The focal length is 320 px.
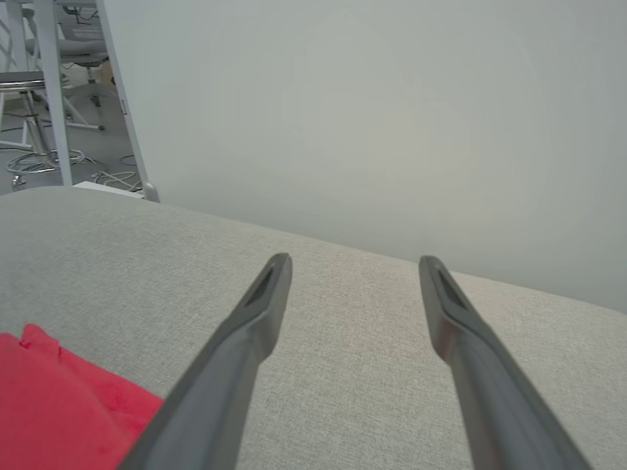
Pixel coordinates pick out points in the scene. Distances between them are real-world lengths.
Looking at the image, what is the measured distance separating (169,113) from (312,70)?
1.275 ft

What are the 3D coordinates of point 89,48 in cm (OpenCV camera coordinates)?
(-147.3, -123.1, 217.5)

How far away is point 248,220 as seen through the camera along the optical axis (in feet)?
2.702

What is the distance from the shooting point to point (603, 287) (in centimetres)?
51.2

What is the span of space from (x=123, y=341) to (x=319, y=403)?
0.190 metres

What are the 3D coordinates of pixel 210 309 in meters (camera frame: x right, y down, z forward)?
(-0.106, 0.077, 0.345)

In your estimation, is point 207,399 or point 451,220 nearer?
point 207,399

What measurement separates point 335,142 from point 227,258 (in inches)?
12.54

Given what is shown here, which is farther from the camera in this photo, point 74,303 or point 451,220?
point 451,220

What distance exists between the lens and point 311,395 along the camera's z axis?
26.5 cm

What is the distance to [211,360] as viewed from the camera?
2.74 inches

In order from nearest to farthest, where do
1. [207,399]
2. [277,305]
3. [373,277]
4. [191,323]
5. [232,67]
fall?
[207,399] < [277,305] < [191,323] < [373,277] < [232,67]

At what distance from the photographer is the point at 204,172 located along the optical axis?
0.813 meters

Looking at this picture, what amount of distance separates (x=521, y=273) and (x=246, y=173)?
61.3 centimetres

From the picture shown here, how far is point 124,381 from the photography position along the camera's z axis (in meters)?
0.267

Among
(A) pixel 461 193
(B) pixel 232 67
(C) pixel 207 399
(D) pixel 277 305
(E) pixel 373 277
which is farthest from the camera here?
(B) pixel 232 67

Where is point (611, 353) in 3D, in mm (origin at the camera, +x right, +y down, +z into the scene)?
(327, 131, 314)

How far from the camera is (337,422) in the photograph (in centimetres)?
24.7

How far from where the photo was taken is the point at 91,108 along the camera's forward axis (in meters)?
2.630

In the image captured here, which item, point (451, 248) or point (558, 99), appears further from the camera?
point (451, 248)

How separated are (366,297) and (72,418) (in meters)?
0.273

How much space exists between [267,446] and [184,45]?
2.367ft

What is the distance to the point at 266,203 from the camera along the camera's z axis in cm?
77.1
